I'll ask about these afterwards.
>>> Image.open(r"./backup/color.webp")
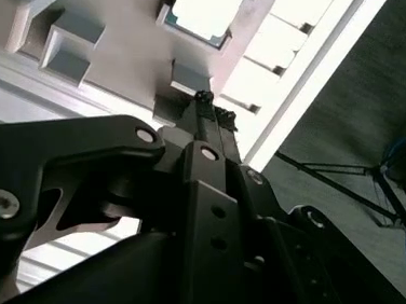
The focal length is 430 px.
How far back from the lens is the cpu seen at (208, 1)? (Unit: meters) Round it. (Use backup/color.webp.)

0.31

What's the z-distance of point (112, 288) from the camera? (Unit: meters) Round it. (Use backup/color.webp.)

0.07

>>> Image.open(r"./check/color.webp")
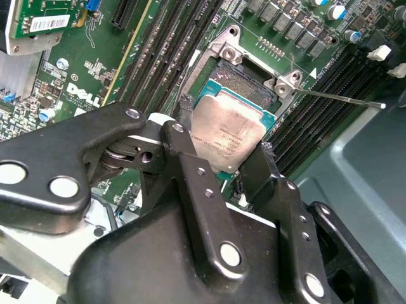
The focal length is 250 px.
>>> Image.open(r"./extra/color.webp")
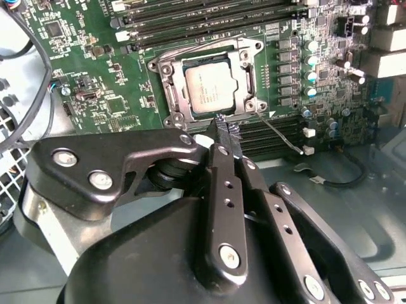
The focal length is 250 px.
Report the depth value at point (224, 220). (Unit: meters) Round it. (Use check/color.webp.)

0.07

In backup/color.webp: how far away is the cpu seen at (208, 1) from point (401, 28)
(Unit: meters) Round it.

1.05

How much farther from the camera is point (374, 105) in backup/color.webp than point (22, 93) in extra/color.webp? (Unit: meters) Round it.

1.06

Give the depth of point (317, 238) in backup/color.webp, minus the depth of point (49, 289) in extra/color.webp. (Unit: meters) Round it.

-0.08

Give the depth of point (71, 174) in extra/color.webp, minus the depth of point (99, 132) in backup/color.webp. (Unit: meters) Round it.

-0.03

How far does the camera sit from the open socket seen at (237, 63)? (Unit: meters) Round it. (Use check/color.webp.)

0.18

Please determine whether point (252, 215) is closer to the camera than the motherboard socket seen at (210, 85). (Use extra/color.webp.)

yes

